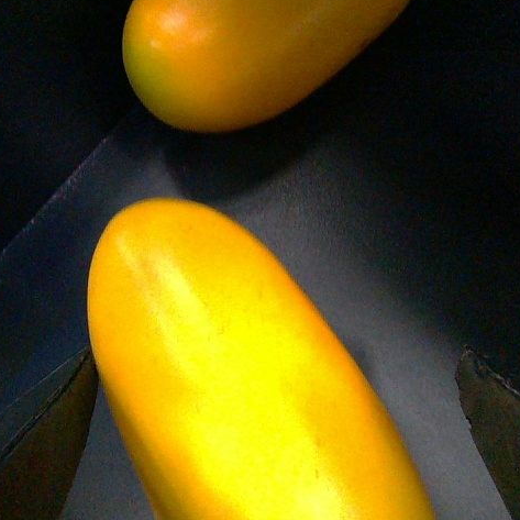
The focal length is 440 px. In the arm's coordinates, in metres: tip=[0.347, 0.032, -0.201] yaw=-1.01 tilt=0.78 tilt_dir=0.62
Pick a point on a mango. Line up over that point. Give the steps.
Mango: at (233, 377)
Where the gripper would land: (266, 359)
Error right in the picture ≈ -0.006 m
Error up in the picture ≈ -0.004 m
Picture right, in the arm's axes = (cos(yaw), sin(yaw)) = (cos(-1.01), sin(-1.01)) = (0.532, -0.847)
Picture up, in the arm's axes = (-sin(yaw), cos(yaw)) = (0.847, 0.532)
Move = error right * picture right + error up * picture up = -0.006 * (0.532, -0.847) + (-0.004) * (0.847, 0.532) = (-0.007, 0.003) m
Target = tip + move = (0.347, 0.032) + (-0.007, 0.003) = (0.340, 0.035) m
Length of the move = sqrt((-0.007)^2 + 0.003^2) = 0.008 m
Lined up before the move (within 0.02 m)? 0.008 < 0.02, so yes
